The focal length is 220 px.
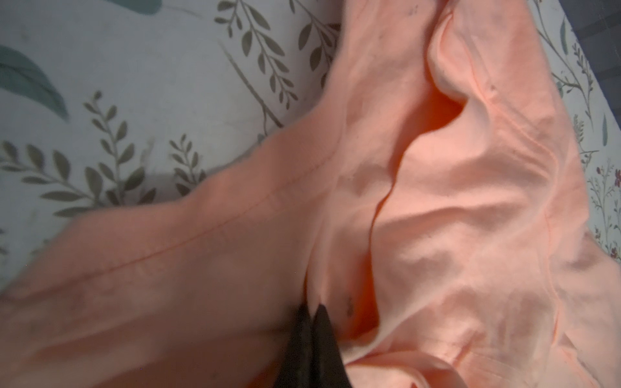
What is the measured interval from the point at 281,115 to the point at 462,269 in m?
0.112

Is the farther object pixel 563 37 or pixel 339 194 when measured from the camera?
pixel 563 37

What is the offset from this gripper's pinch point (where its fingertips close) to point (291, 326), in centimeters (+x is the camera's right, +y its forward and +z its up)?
(-0.8, -0.1, -0.2)

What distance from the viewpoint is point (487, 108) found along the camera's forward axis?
125 mm

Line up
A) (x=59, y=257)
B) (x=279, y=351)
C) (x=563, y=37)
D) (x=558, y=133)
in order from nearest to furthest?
(x=59, y=257) < (x=279, y=351) < (x=558, y=133) < (x=563, y=37)

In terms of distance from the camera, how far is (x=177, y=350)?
0.262 ft

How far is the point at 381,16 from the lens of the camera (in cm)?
10.2

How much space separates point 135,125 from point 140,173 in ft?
0.049

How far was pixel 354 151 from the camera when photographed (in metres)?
0.101

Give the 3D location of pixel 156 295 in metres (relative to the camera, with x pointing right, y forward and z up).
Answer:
(-0.054, 0.076, -0.033)

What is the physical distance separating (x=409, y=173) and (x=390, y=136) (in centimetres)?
1.8

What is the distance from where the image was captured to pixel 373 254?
0.336 ft

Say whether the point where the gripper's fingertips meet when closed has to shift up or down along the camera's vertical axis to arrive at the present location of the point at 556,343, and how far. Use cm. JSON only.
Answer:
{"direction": "down", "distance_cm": 4.7}

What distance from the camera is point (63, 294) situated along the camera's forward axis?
6.7cm

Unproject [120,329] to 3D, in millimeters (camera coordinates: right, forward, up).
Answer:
(-64, 72, -42)

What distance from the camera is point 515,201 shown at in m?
0.115

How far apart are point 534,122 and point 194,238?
191mm

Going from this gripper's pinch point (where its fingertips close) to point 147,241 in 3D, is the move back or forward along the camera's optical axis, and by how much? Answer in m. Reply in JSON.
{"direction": "back", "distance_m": 0.020}

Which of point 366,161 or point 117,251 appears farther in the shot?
point 366,161

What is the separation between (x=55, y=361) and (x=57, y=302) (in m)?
0.017

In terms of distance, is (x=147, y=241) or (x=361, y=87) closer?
(x=147, y=241)

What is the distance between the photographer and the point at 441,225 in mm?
106

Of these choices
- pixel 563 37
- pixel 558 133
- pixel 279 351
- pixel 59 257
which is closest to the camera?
pixel 59 257

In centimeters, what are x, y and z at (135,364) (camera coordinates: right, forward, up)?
(-6.1, 7.5, -5.5)

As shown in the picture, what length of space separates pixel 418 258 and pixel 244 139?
0.093 metres

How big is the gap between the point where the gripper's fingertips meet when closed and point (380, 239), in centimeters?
4.7

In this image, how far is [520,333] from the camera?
12.7cm
